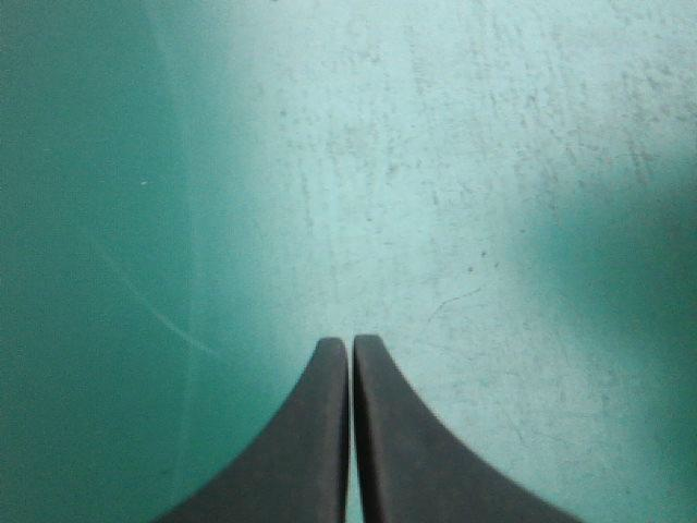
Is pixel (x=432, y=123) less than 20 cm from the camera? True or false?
false
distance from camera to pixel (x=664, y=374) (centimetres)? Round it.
32 cm
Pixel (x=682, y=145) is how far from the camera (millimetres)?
364 mm
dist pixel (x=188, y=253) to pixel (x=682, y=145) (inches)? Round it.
13 in
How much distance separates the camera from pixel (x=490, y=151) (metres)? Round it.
0.35 m
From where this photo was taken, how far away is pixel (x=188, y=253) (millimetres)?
311 mm
